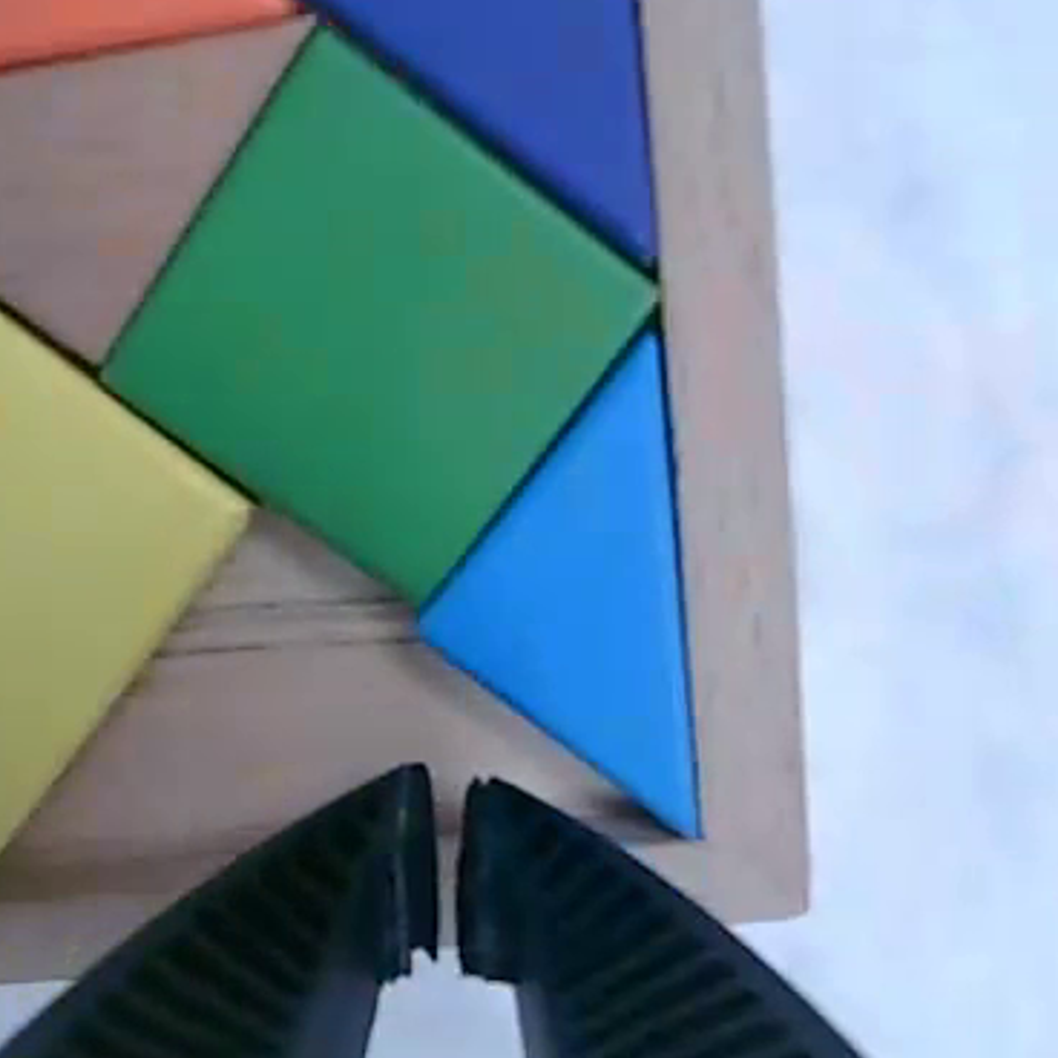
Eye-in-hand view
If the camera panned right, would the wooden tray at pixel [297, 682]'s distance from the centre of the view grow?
Yes

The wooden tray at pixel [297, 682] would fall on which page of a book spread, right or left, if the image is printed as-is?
Left

